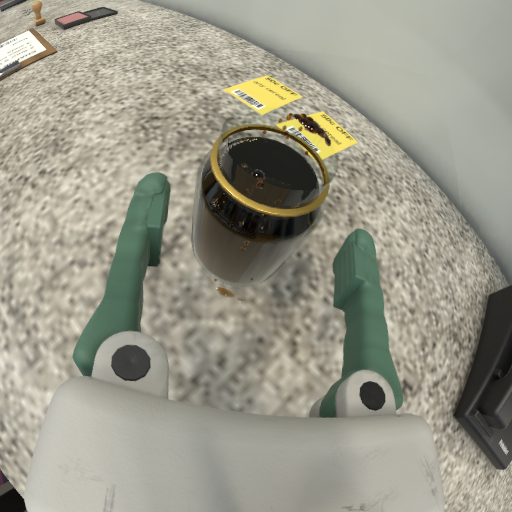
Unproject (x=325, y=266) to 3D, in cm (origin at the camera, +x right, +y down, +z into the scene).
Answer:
(6.0, 0.9, 22.3)

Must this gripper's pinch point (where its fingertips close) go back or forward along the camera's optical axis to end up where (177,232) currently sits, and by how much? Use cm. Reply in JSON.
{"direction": "forward", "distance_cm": 6.7}

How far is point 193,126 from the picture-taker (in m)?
0.255

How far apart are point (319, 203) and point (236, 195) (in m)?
0.041

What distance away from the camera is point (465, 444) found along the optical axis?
17.9 centimetres

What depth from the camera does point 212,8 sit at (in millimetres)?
395

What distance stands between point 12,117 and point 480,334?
0.674m

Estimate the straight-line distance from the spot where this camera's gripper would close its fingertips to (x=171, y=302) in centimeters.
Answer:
9.0

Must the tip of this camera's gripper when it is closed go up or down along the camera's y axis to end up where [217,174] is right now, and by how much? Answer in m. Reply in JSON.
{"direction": "up", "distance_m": 0.021}

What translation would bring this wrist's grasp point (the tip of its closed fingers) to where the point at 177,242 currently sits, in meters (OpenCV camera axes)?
(-0.062, 0.006, 0.063)

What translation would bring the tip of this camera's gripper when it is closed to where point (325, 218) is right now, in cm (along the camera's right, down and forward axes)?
(6.5, -1.9, 11.1)

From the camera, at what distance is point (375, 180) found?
296 mm

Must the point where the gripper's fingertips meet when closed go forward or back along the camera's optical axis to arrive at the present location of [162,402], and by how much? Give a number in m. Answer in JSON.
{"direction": "back", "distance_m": 0.095}

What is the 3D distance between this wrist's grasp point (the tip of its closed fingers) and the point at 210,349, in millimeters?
95

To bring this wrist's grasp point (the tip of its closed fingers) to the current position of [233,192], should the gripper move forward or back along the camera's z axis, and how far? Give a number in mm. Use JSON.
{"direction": "back", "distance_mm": 20}

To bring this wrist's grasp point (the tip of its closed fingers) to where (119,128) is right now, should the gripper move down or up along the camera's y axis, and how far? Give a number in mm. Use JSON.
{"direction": "up", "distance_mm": 119}

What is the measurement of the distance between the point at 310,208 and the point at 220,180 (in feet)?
0.145

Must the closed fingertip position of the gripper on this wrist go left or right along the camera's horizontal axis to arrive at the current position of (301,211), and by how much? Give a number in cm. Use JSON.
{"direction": "right", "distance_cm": 2.0}

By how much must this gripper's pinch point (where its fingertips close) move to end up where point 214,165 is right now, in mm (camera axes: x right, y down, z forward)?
(-21, -26, -16)

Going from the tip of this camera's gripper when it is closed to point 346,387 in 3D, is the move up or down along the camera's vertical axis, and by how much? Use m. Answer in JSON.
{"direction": "down", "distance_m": 0.053}
